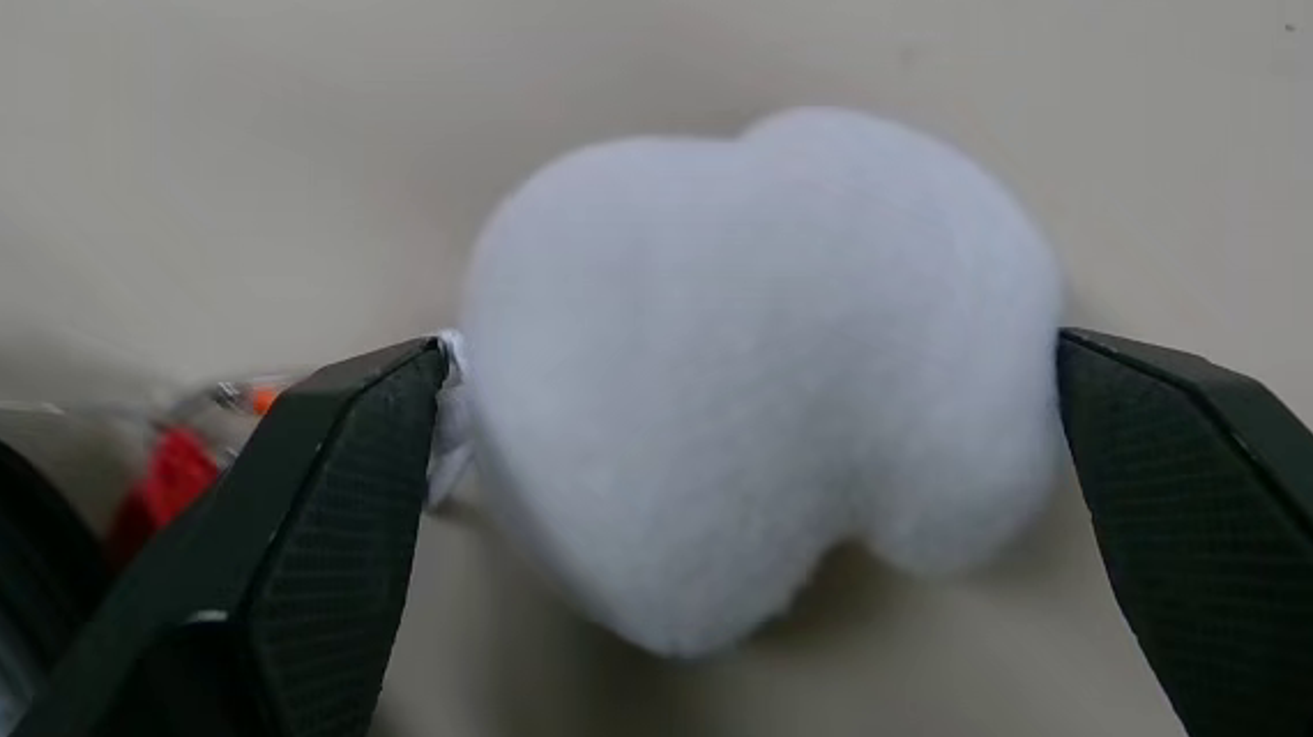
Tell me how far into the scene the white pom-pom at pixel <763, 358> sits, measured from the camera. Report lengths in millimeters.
85 mm
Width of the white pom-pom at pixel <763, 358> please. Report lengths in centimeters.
6 cm
